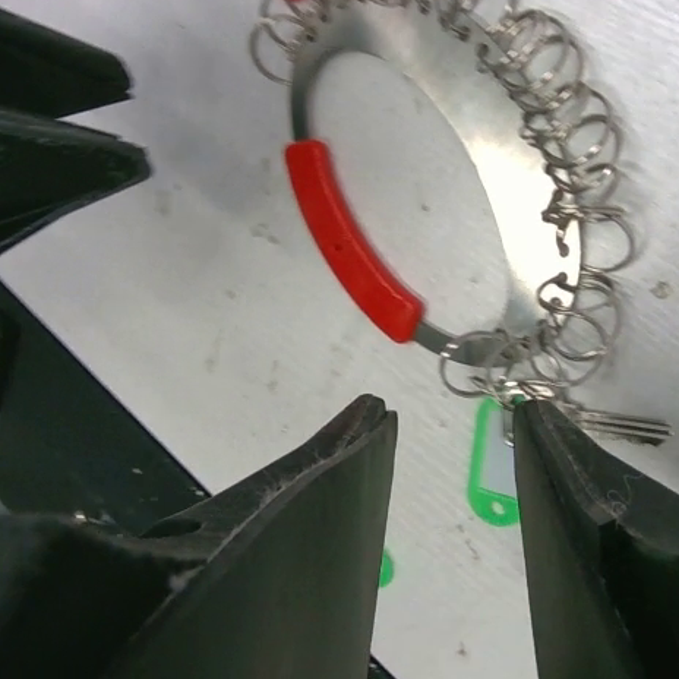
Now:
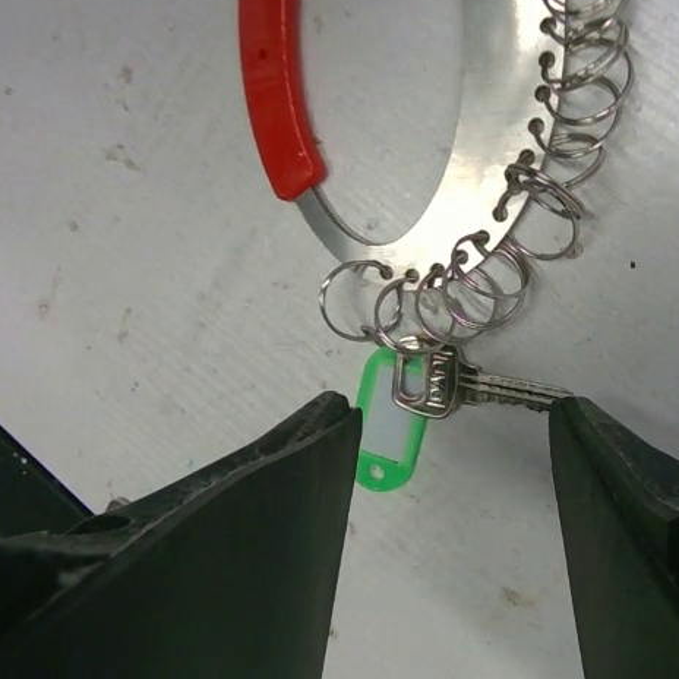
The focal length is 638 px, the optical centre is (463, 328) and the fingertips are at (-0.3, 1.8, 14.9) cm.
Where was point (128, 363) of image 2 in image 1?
[277, 409]
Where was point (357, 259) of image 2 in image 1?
[464, 335]
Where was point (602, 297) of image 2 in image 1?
out of view
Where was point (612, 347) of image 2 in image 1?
out of view
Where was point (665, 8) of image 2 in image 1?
out of view
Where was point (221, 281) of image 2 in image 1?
[351, 335]
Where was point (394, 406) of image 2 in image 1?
[504, 445]
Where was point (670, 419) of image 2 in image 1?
out of view
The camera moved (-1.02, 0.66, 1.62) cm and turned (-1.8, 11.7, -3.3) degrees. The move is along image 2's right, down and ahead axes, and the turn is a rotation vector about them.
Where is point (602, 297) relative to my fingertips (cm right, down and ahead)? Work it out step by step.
Match in image 1: out of view, so can't triangulate
Estimated depth ≈ 17.0 cm
Right of the camera = (x - centre x) * depth / focal length = (602 - 463) * 17.0 / 638 = 3.7 cm
Down from the camera = (y - centre y) * depth / focal length = (297 - 328) * 17.0 / 638 = -0.8 cm
Offset = (right, down, depth) - fingertips = (3.7, -0.8, 17.0) - (-0.3, 1.8, 14.9) = (4.0, -2.6, 2.1) cm
If I closed now, would that point be between the fingertips? no
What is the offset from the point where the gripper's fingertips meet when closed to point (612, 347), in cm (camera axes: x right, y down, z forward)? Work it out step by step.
Match in image 1: out of view, so can't triangulate
Estimated depth ≈ 17.2 cm
Right of the camera = (x - centre x) * depth / focal length = (612 - 463) * 17.2 / 638 = 4.0 cm
Down from the camera = (y - centre y) * depth / focal length = (347 - 328) * 17.2 / 638 = 0.5 cm
Offset = (right, down, depth) - fingertips = (4.0, 0.5, 17.2) - (-0.3, 1.8, 14.9) = (4.3, -1.3, 2.3) cm
If I closed now, would that point be between the fingertips? no
